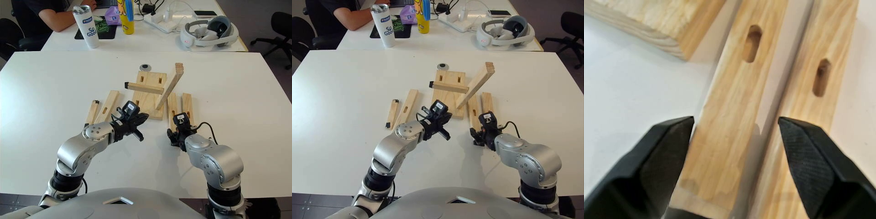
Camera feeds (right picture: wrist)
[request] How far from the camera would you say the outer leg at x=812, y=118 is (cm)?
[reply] I'd say 10.5 centimetres.
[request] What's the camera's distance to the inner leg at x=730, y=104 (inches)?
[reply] It's about 3.8 inches away.
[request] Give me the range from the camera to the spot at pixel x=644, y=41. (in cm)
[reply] Roughly 11.4 centimetres from the viewpoint.
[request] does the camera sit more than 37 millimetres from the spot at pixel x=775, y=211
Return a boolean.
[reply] true
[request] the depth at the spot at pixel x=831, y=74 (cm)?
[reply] 11.2 centimetres, roughly.
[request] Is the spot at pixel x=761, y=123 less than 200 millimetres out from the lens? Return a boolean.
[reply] true
